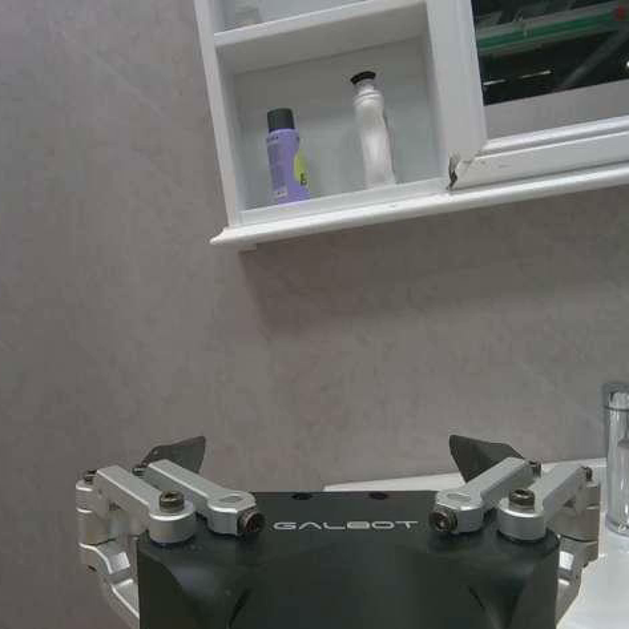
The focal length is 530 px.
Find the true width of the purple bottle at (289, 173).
0.041 metres
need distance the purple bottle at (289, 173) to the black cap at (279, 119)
0.069 metres
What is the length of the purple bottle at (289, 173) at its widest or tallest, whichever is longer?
0.114 metres
